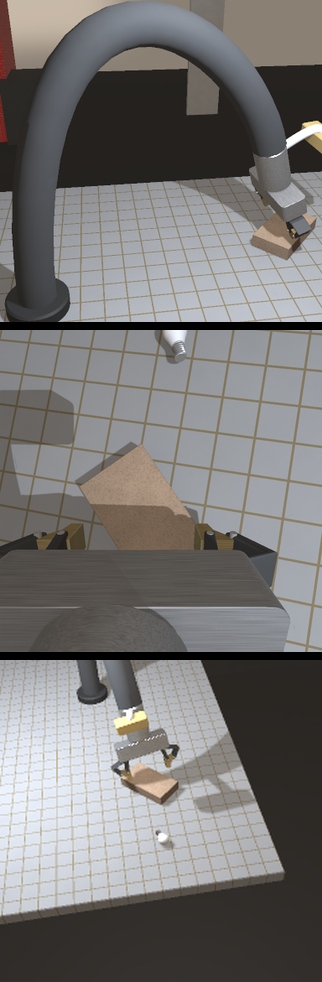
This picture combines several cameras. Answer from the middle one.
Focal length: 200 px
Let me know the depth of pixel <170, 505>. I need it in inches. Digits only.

6.5

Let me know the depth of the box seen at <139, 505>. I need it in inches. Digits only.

6.6

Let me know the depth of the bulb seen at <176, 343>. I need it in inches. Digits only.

7.0

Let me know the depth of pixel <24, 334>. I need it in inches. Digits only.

8.3

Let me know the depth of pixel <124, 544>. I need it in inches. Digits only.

6.5

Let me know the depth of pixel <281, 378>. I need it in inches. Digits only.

7.3

